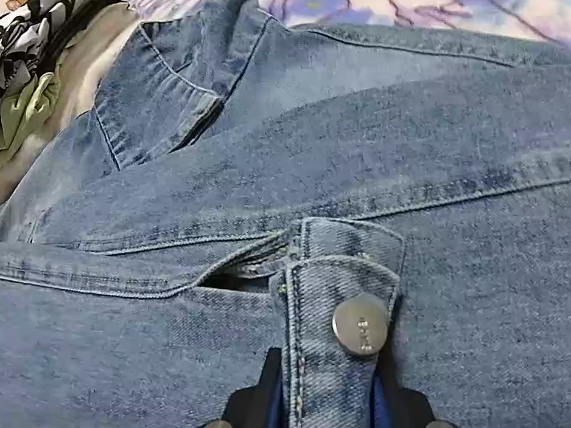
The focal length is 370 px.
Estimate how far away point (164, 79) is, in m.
0.237
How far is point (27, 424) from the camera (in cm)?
13.7
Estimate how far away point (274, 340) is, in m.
0.126
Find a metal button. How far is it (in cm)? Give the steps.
Position in the image: (361, 326)
Edge pixels: (332, 320), (388, 329)
Apparent size = √((388 − 332)² + (329 − 320)²) = 57 px
Real size ≈ 1.7 cm
Depth = focal length × real size ÷ apparent size = 370 × 1.7 ÷ 57 = 11.0 cm
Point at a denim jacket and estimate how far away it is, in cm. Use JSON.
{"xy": [506, 221], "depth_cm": 12.0}
